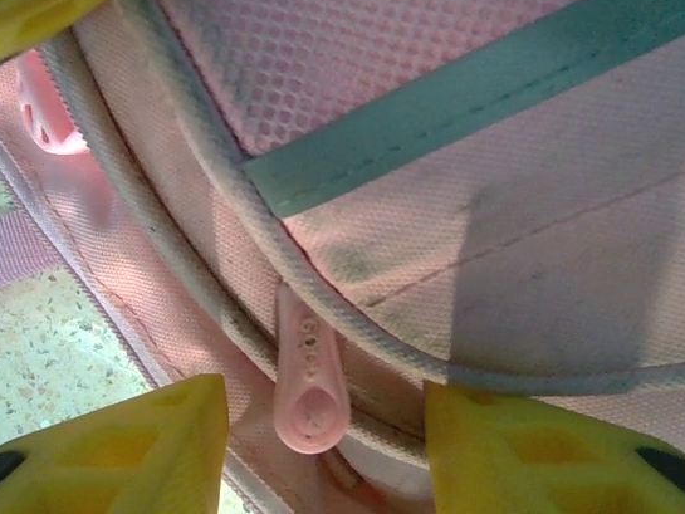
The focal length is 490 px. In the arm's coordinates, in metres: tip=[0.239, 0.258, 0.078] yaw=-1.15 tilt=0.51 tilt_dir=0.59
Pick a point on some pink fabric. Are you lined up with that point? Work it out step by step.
Pink fabric: pixel (4, 250)
Spot straight below the gripper: (324, 400)
Gap right in the picture ≈ -0.118 m
Gap up in the picture ≈ 0.028 m
Picture right, in the arm's axes = (cos(yaw), sin(yaw)) = (cos(-1.15), sin(-1.15)) = (0.408, -0.913)
Picture up, in the arm's axes = (-sin(yaw), cos(yaw)) = (0.913, 0.408)
Move = gap right × picture right + gap up × picture up = -0.118 × (0.408, -0.913) + 0.028 × (0.913, 0.408) = (-0.023, 0.119) m
Goal = tip + move = (0.239, 0.258) + (-0.023, 0.119) = (0.216, 0.377) m
Distance to move = √((-0.023)² + 0.119²) = 0.121 m
Lined up (within 0.02 m)? 0.121 ≥ 0.02, so no
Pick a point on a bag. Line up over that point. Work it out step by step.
Bag: pixel (422, 136)
Spot straight below the gripper: (324, 400)
Gap right in the picture ≈ 0.015 m
Gap up in the picture ≈ 0.044 m
Picture right, in the arm's axes = (cos(yaw), sin(yaw)) = (cos(-1.15), sin(-1.15)) = (0.408, -0.913)
Picture up, in the arm's axes = (-sin(yaw), cos(yaw)) = (0.913, 0.408)
Move = gap right × picture right + gap up × picture up = 0.015 × (0.408, -0.913) + 0.044 × (0.913, 0.408) = (0.046, 0.004) m
Goal = tip + move = (0.239, 0.258) + (0.046, 0.004) = (0.285, 0.262) m
Distance to move = √(0.046² + 0.004²) = 0.046 m
Lined up before moving (within 0.02 m)? 0.046 ≥ 0.02, so no
